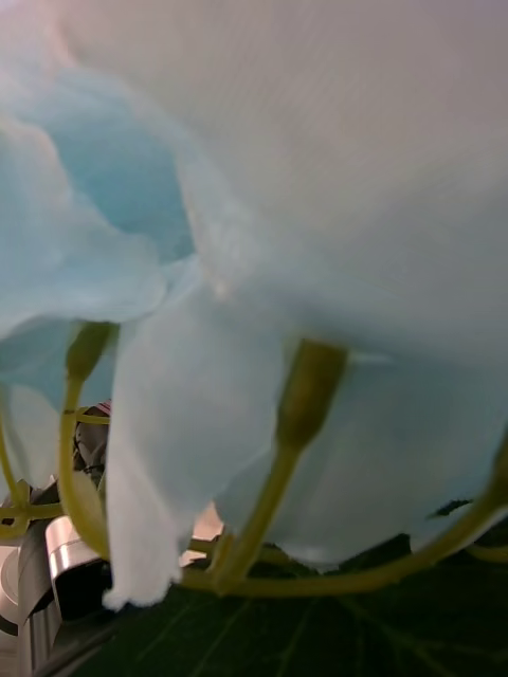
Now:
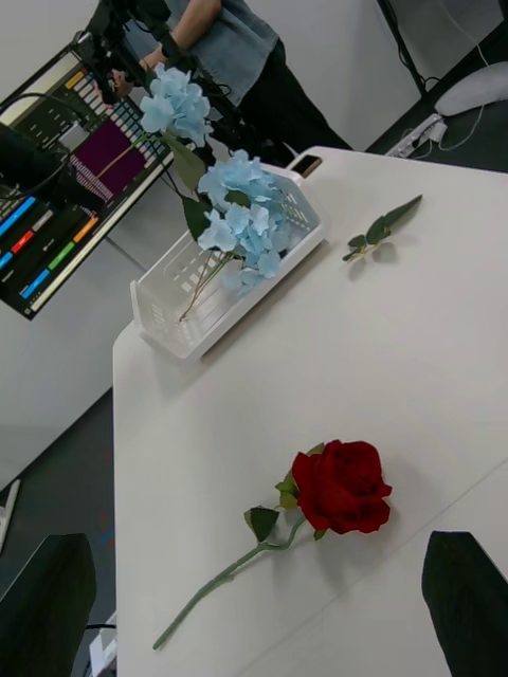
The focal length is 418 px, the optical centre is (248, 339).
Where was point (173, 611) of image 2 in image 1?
out of view
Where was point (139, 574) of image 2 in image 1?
out of view
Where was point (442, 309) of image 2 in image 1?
out of view
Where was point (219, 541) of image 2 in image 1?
out of view
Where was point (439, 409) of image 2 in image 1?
out of view
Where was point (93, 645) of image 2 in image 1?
out of view
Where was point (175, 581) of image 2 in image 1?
out of view
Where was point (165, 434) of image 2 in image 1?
out of view
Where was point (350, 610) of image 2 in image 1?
out of view
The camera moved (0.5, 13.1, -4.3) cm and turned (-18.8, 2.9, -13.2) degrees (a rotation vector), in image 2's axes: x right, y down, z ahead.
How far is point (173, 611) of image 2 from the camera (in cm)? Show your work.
In image 1: out of view, so can't triangulate
Depth ≈ 44.9 cm
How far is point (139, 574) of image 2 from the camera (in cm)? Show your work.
In image 1: out of view, so can't triangulate
Depth ≈ 51.8 cm
